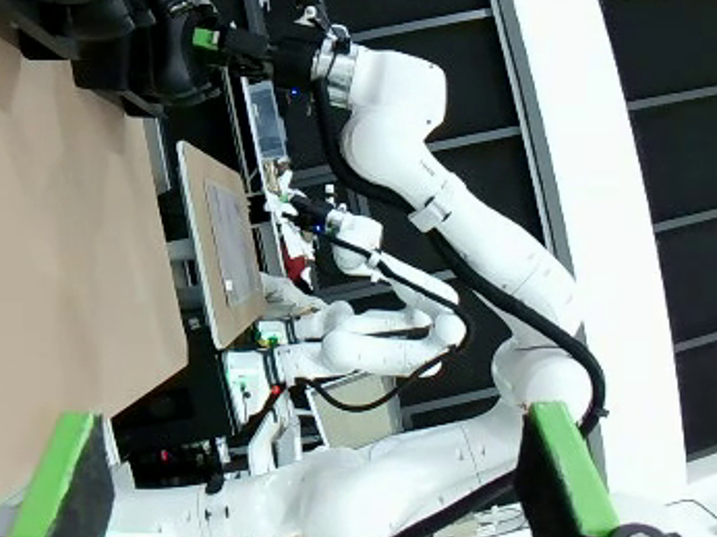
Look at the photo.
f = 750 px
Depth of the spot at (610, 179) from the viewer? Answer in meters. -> 4.68 meters
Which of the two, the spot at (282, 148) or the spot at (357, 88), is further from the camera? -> The spot at (282, 148)
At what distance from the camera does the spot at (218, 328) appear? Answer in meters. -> 2.09 meters
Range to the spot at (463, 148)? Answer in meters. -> 5.14 meters
